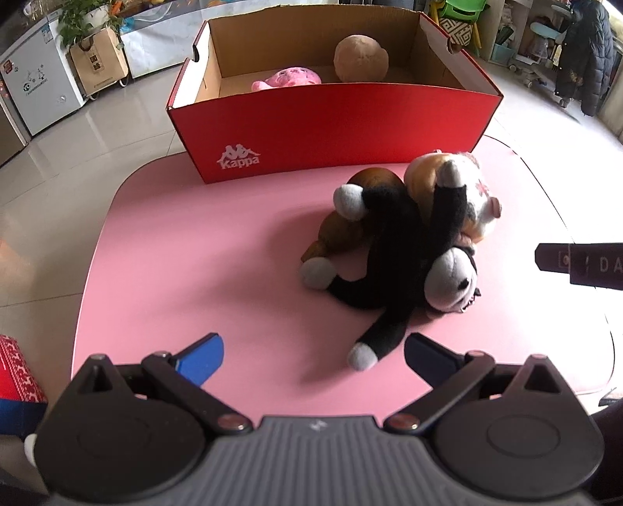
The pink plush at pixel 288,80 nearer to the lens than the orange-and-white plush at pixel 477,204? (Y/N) N
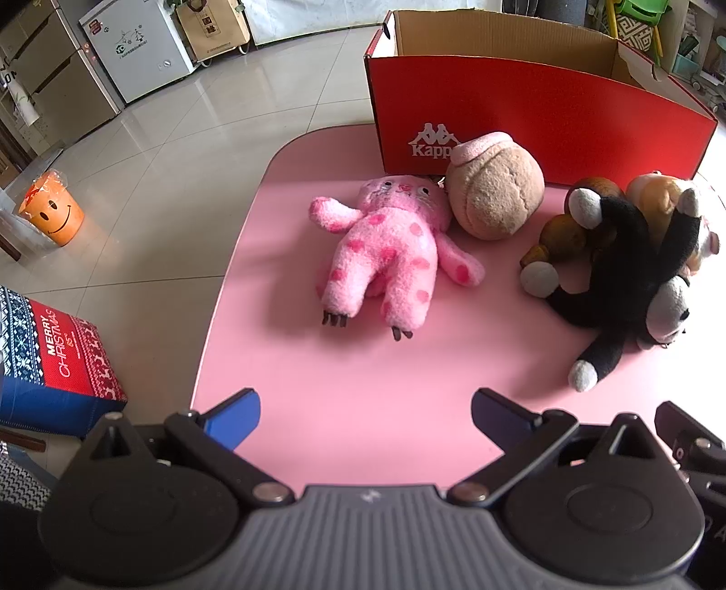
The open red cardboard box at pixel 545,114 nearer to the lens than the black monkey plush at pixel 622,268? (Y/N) N
